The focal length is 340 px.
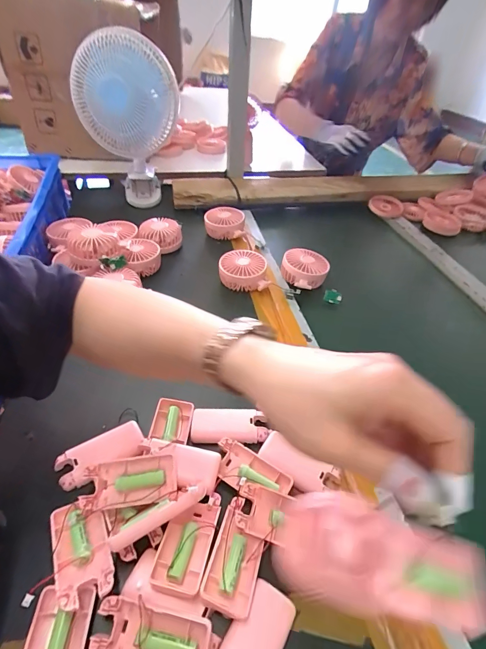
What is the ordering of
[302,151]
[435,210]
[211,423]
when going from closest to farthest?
[211,423]
[435,210]
[302,151]

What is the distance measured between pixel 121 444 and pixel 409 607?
0.316 meters

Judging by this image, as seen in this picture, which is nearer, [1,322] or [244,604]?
[1,322]

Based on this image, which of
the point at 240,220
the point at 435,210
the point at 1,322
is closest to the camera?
the point at 1,322

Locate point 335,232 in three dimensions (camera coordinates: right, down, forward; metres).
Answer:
(0.233, -0.232, 0.864)

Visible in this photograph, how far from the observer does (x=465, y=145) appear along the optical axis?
957 mm

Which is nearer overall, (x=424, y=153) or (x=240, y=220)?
(x=240, y=220)

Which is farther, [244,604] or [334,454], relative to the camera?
[244,604]

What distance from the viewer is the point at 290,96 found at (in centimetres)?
109.9

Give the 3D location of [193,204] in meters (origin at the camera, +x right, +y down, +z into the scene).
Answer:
(-0.119, -0.292, 0.838)

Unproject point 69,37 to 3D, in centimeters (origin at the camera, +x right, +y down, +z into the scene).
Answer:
(-38.8, -64.2, 76.9)

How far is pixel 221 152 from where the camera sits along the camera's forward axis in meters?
1.007

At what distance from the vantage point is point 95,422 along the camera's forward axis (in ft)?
1.766

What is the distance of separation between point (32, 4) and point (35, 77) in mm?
128

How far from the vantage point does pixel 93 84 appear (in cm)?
69.0

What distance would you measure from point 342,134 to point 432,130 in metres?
0.260

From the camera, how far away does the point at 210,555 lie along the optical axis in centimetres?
31.7

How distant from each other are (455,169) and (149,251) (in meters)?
0.955

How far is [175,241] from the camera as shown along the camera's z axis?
27.71 inches

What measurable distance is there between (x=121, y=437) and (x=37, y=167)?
722mm

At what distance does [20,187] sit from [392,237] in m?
0.828

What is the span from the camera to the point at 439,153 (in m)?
1.019

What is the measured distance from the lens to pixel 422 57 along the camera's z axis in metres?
0.958
